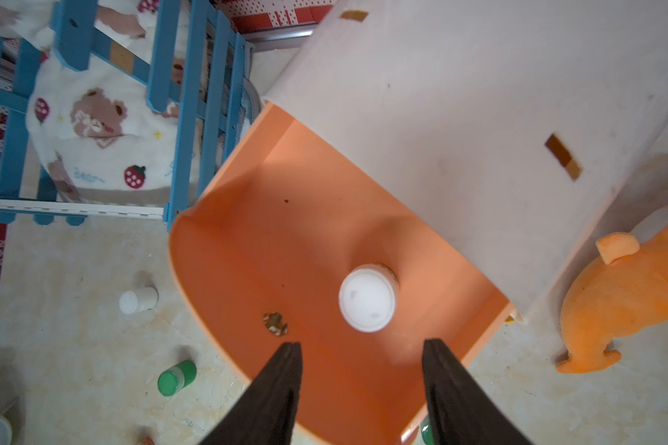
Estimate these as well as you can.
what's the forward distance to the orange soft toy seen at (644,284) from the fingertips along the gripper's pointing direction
About 0.129 meters
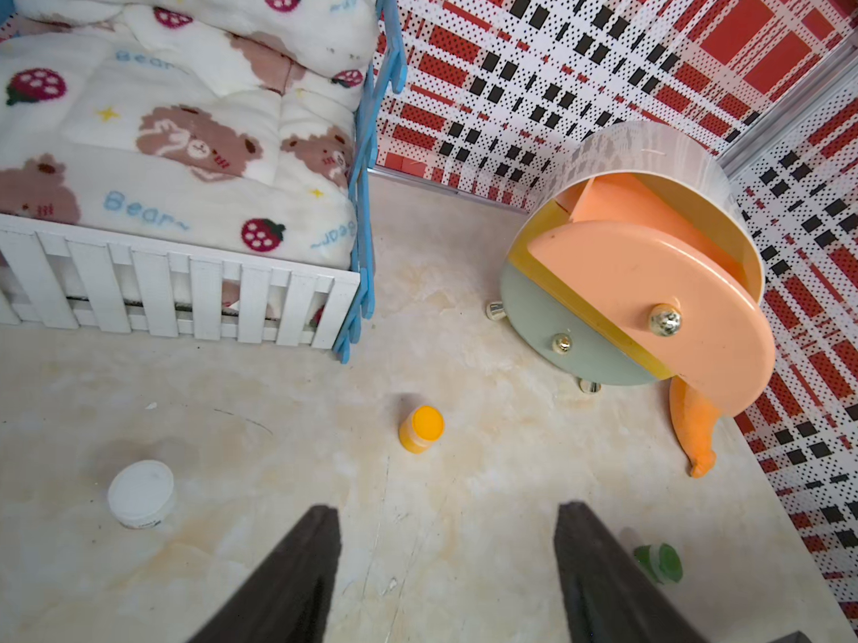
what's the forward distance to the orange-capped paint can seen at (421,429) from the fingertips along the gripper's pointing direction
About 0.196 meters
